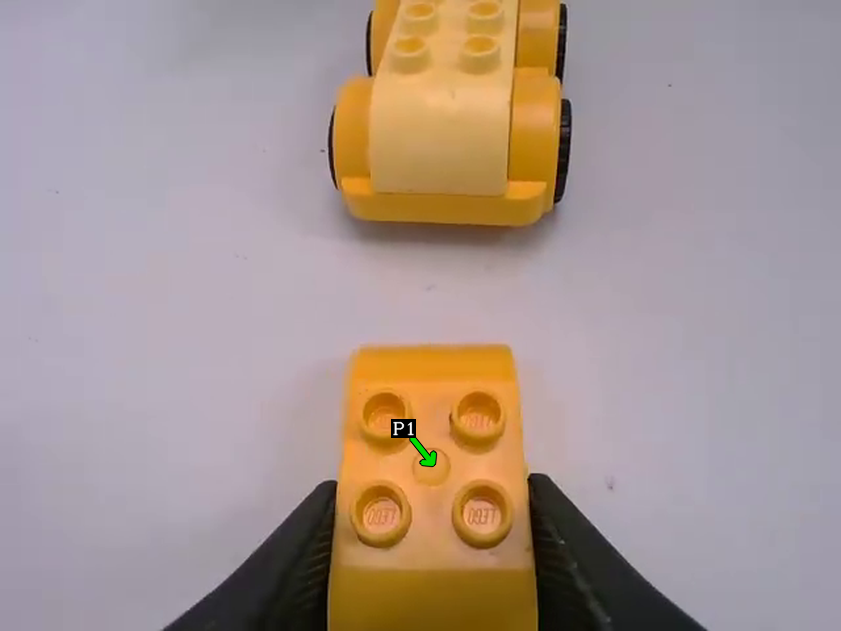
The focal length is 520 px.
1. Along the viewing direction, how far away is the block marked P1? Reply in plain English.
Roughly 8.8 cm.
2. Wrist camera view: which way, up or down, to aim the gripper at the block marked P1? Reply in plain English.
Up, as the camera sees it.
